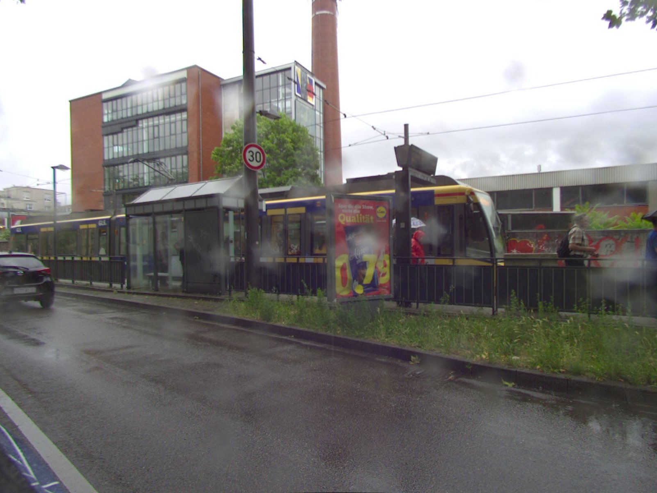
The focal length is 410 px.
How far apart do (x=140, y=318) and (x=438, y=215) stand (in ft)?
24.2

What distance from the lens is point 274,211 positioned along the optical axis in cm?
1302

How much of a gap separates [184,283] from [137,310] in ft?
4.42

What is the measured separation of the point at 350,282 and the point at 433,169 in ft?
12.6

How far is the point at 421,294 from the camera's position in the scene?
7755 mm

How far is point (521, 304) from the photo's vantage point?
684 cm

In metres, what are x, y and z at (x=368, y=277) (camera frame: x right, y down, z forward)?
(0.73, 0.54, 7.43)

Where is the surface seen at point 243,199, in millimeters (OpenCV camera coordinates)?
(-2314, -1266, 11279)

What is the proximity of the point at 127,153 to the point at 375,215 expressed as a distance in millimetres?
42194

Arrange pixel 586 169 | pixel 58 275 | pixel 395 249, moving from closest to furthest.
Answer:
1. pixel 395 249
2. pixel 58 275
3. pixel 586 169

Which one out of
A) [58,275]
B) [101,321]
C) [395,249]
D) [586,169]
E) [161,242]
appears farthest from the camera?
[586,169]

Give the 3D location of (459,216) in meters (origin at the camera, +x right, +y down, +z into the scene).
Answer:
(3.20, -0.71, 9.89)

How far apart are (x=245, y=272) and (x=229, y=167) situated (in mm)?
23437

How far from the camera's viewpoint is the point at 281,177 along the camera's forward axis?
36.9 metres

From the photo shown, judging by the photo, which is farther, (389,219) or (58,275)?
(58,275)

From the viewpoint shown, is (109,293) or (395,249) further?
(109,293)

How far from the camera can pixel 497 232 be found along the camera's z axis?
11374 mm

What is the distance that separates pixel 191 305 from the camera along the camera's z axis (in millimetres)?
10045

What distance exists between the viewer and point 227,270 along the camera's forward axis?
34.5 ft

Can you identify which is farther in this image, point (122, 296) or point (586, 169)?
point (586, 169)

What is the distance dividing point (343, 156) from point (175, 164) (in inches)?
1415

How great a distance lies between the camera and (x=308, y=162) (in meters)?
33.4

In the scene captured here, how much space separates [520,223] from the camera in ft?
70.7
